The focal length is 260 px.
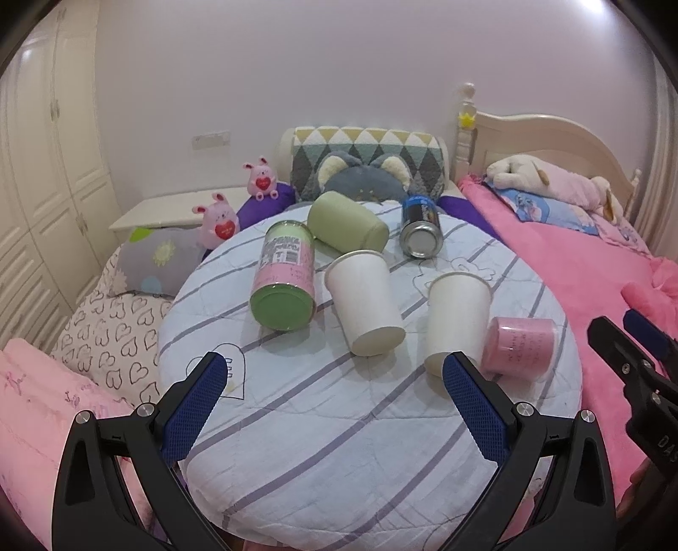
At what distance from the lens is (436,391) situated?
0.210m

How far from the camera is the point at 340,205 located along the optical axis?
359 mm

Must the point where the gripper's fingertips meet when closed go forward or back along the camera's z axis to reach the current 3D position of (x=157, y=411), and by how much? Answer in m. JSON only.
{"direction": "back", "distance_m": 0.068}

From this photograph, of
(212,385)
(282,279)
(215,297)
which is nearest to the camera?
(212,385)

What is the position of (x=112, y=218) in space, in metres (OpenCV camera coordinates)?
(-1.583, -0.432, 1.334)

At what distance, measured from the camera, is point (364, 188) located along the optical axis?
0.915 metres

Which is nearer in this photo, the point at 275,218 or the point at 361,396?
the point at 361,396

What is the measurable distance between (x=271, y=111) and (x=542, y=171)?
132.8 centimetres

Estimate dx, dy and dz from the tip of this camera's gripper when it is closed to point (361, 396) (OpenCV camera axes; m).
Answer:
(0.025, 0.067, 0.080)

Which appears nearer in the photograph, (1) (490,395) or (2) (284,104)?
(1) (490,395)

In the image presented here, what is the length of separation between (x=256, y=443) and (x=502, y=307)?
319mm

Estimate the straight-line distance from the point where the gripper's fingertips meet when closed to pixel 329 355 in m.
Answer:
0.120

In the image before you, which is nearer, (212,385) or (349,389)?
(212,385)

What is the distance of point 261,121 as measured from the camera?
1083 mm

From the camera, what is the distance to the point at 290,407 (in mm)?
200

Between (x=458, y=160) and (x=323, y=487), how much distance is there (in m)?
1.345

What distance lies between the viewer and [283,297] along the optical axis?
0.783 ft

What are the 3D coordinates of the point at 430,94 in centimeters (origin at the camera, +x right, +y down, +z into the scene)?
(44.9, -85.4, 92.7)

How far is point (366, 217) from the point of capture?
0.345 meters

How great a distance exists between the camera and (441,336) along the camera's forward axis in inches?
8.16

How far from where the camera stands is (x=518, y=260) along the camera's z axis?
14.57 inches

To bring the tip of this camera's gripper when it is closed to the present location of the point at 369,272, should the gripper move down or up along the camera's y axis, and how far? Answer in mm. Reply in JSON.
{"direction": "up", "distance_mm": 41}

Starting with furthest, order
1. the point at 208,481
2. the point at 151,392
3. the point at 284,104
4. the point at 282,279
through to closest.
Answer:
1. the point at 284,104
2. the point at 151,392
3. the point at 282,279
4. the point at 208,481

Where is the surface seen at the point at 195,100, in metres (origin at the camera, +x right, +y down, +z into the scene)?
(-0.720, -0.931, 0.984)

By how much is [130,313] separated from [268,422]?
3.296ft

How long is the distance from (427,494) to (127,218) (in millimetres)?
1696

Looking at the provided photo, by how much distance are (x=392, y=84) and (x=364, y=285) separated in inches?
45.07
